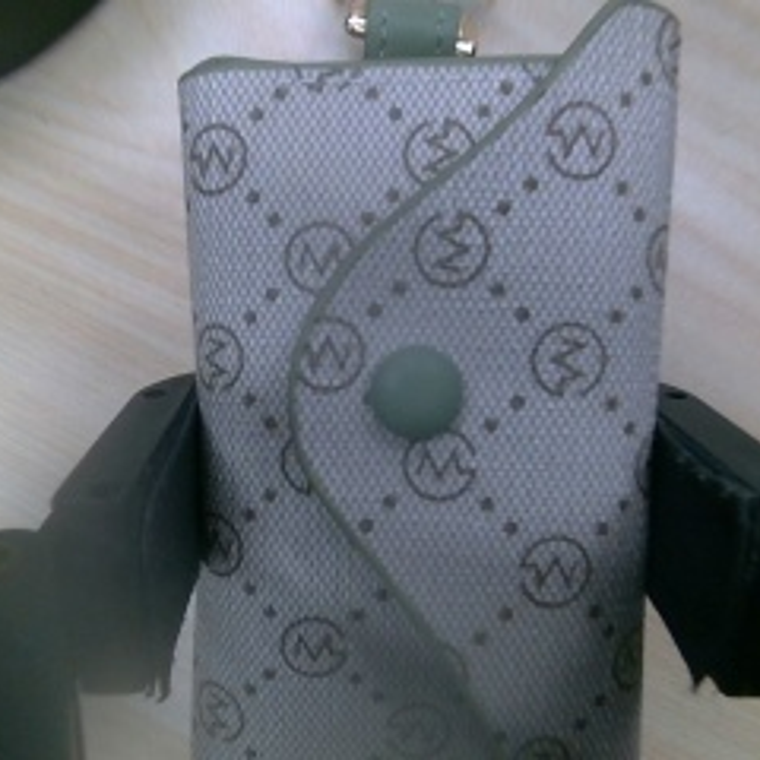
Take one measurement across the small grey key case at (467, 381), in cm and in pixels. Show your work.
Physical size ≈ 5.3 cm
Edges: (201, 381), (657, 381)
Size in the image = 657 - 201 = 456 px
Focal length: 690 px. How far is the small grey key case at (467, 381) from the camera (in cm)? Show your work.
Distance = focal length × physical size / size in the image = 690 × 5.3 / 456 = 8.0 cm
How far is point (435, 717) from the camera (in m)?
0.08
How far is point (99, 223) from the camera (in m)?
0.14
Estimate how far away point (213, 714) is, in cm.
8.8
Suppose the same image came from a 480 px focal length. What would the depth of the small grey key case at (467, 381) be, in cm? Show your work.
Distance = focal length × physical size / size in the image = 480 × 5.3 / 456 = 5.6 cm
